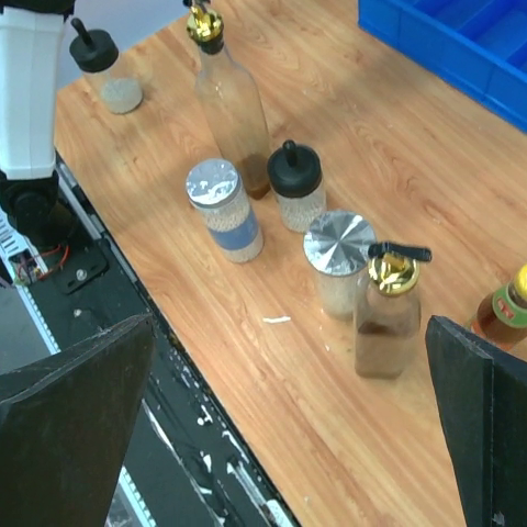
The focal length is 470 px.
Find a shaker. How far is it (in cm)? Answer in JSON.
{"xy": [216, 192], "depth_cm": 48.7}
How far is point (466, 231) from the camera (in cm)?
60.4
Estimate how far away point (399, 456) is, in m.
0.506
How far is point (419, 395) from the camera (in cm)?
52.9
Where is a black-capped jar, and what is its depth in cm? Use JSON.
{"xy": [293, 165], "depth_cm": 53.3}
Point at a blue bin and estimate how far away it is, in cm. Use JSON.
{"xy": [514, 49], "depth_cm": 64.8}
